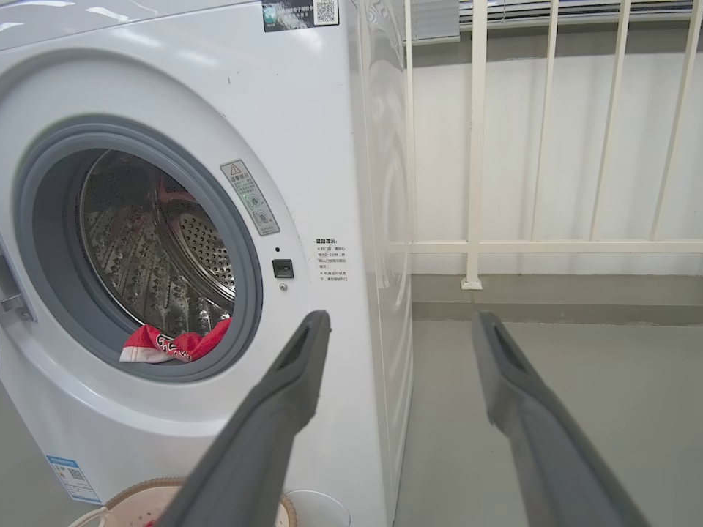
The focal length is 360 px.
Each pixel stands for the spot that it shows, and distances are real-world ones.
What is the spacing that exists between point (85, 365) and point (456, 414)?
70.9cm

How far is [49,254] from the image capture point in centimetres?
52.1

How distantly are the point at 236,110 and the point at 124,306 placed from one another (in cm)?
42.9

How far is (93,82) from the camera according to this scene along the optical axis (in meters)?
0.402

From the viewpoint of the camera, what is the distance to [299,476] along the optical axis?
0.497 m

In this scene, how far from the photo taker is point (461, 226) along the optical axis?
1.336 m

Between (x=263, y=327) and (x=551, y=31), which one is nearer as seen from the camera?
(x=263, y=327)

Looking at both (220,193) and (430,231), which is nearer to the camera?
(220,193)

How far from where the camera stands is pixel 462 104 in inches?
48.37

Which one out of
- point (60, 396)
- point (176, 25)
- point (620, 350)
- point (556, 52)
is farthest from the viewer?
point (556, 52)

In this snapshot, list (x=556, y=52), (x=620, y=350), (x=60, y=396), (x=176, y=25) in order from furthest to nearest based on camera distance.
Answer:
1. (x=556, y=52)
2. (x=620, y=350)
3. (x=60, y=396)
4. (x=176, y=25)

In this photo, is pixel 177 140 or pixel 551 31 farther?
pixel 551 31

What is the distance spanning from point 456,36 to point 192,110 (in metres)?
1.061

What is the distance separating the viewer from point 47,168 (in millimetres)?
452

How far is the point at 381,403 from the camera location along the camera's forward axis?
17.66 inches

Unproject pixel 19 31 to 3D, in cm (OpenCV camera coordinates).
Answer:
(-33.4, -23.3, 39.1)

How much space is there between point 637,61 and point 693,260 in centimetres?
74.5

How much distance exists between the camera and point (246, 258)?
0.423 m

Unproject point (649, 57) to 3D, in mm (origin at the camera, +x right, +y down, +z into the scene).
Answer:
(932, -653, 1056)

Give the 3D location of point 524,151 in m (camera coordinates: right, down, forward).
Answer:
(0.606, -0.397, 1.238)

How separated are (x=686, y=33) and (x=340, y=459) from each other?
1.520m

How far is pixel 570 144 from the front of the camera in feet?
3.907

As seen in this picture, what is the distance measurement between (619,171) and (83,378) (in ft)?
5.039
